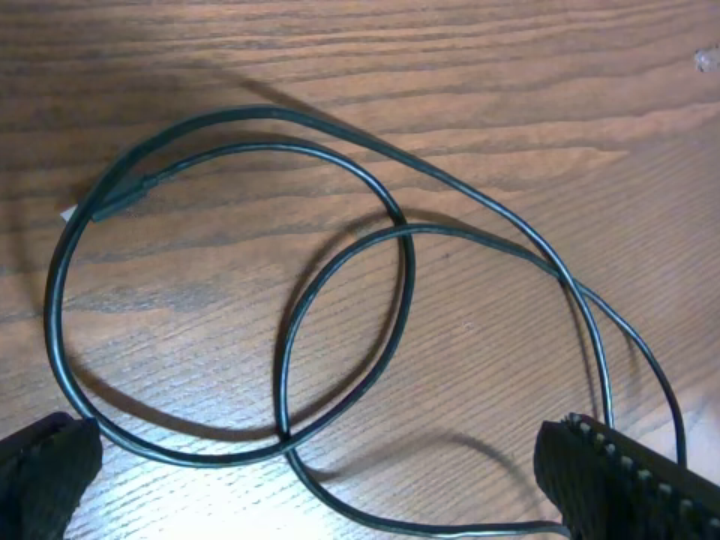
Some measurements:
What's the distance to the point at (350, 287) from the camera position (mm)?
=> about 213 mm
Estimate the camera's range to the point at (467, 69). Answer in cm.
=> about 25.2 cm
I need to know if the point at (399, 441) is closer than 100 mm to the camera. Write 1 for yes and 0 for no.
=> 0
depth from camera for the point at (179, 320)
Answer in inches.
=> about 6.9 in
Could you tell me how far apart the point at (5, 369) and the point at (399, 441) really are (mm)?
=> about 159 mm
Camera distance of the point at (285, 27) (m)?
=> about 0.201 m
